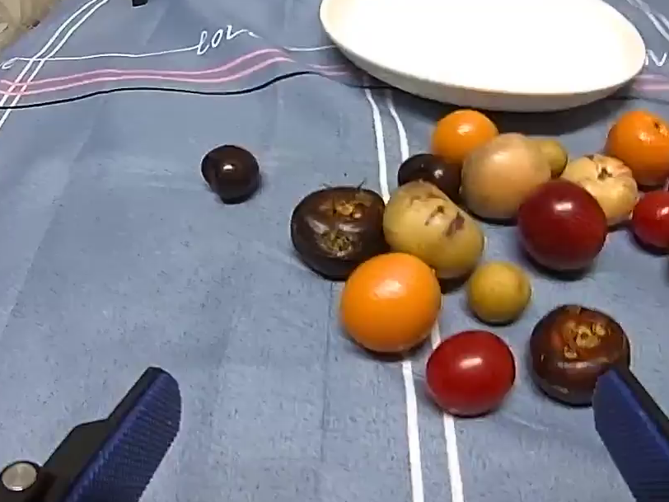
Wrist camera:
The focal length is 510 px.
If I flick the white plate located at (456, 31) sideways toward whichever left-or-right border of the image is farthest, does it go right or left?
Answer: left
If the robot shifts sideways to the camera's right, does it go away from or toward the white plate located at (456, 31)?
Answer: toward
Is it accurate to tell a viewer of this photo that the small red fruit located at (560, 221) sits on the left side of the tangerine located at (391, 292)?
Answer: no
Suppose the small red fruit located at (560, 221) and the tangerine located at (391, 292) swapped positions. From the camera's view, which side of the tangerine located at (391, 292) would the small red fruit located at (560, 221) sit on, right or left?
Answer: left
